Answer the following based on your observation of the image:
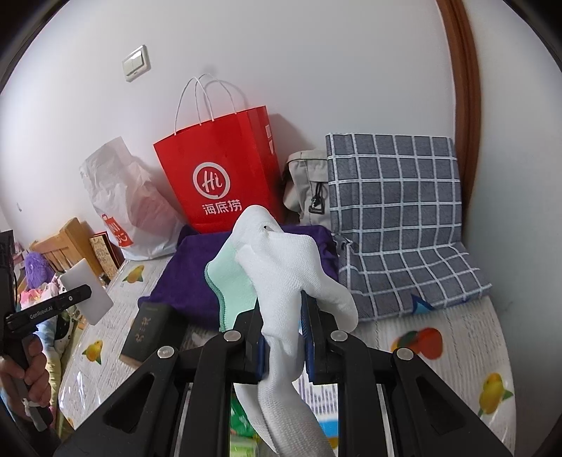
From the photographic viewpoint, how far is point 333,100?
0.396 m

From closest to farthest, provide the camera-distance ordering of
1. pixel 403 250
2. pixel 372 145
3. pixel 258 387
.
pixel 258 387, pixel 372 145, pixel 403 250

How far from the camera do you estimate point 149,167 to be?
1.700 feet

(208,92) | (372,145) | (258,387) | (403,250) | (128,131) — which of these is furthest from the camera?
(128,131)

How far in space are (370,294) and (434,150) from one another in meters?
0.286

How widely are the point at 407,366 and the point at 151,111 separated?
2.149 feet

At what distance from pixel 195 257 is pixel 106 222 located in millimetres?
261

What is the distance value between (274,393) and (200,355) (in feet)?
0.099

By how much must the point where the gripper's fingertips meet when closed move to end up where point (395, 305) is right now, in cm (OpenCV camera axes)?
(15.5, 5.8, 14.0)

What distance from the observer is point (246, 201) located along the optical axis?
1.430 ft

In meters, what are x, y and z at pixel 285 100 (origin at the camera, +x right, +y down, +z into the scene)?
(-0.001, -0.304, 0.407)

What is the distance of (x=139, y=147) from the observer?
47.9cm

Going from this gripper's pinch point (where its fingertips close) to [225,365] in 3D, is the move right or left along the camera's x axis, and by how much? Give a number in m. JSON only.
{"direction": "left", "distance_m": 0.021}

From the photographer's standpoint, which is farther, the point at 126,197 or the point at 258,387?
the point at 126,197

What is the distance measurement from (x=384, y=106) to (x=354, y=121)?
0.083 m

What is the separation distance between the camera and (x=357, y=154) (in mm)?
324

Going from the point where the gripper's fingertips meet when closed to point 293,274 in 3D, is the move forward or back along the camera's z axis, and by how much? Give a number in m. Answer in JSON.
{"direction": "back", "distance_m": 0.028}

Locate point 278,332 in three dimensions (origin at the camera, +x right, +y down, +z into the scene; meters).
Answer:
(-0.003, 0.039, 0.084)

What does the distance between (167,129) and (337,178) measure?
0.450 meters

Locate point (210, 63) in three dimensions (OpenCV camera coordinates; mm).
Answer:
(-169, -399, 348)

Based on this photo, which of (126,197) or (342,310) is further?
(126,197)

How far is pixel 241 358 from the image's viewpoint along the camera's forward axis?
0.070 meters

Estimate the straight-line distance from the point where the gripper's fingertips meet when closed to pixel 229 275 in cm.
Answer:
6.1

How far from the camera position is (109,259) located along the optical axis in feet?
2.384

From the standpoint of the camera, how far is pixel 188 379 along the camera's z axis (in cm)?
6.2

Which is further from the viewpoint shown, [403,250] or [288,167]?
[288,167]

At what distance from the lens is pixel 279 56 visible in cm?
34.0
